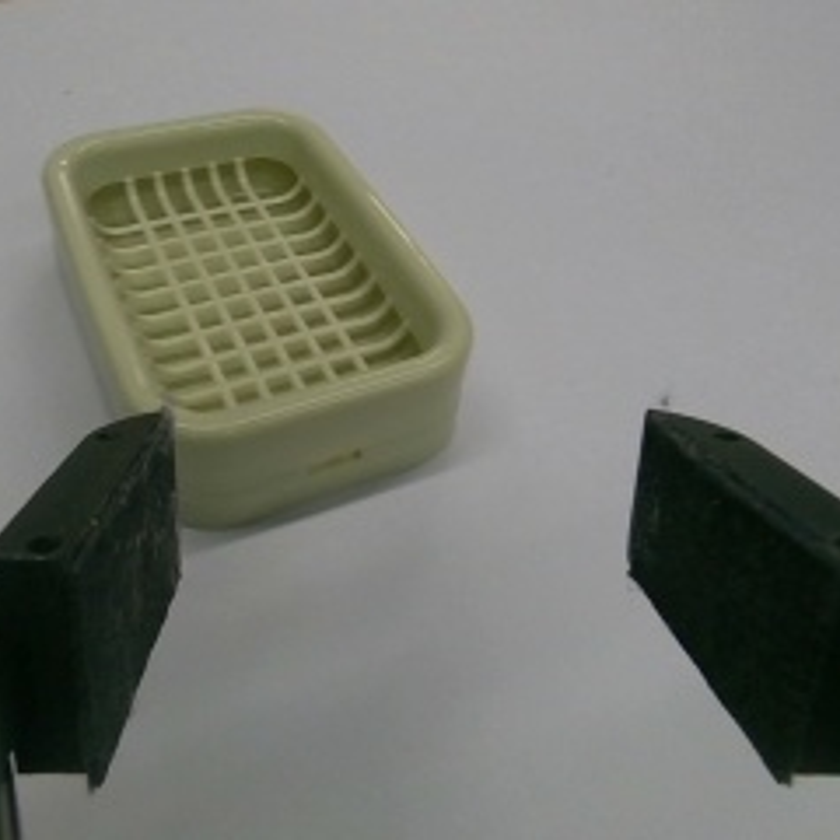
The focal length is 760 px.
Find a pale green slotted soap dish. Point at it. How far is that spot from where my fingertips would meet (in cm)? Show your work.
Where the fingertips would meet: at (390, 470), depth ≈ 11.4 cm
Pale green slotted soap dish: at (278, 323), depth ≈ 20.1 cm
Ahead = object depth − fingertip depth = 20.1 − 11.4 = 8.7 cm
Right of the fingertips ≈ -2.2 cm
Down from the fingertips ≈ -3.3 cm
Distance = √(ahead² + right² + down²) = √(8.7² + (-2.2)² + (-3.3)²) = 9.6 cm
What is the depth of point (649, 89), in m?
0.34
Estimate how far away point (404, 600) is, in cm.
16.9
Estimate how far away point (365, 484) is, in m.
0.19
